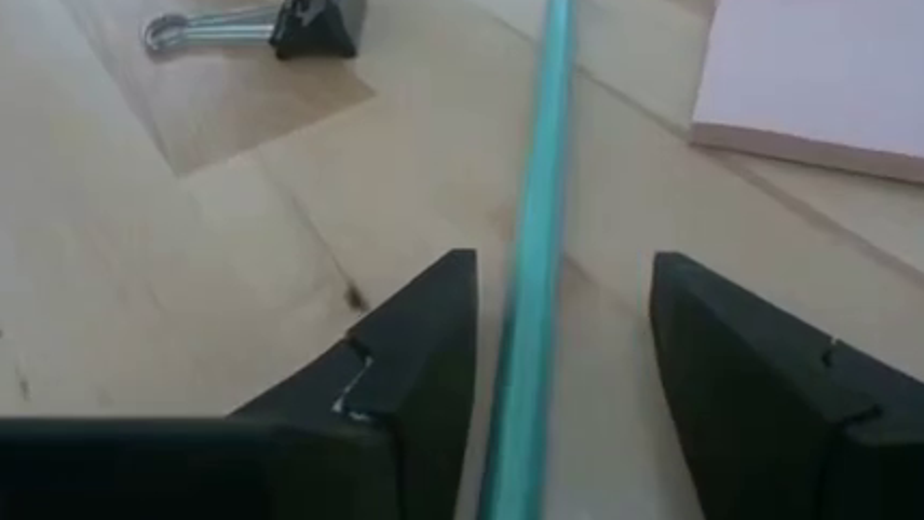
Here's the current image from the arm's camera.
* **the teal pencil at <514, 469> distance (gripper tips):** 3 centimeters
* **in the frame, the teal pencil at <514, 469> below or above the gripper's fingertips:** below
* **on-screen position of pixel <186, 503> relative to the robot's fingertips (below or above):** below
